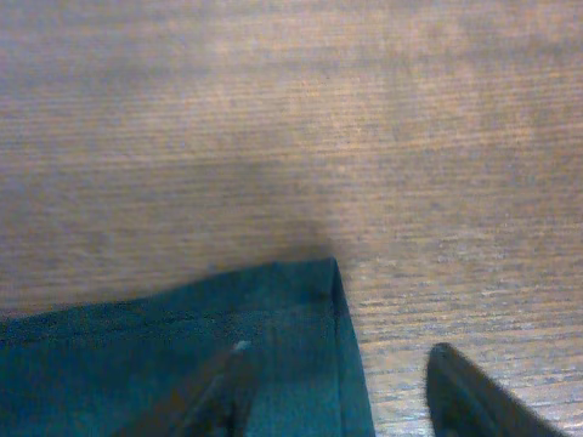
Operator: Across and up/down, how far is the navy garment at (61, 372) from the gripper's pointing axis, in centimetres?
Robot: left by 9.0, then down by 2.8
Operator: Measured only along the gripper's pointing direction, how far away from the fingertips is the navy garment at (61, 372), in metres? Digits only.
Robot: 0.022
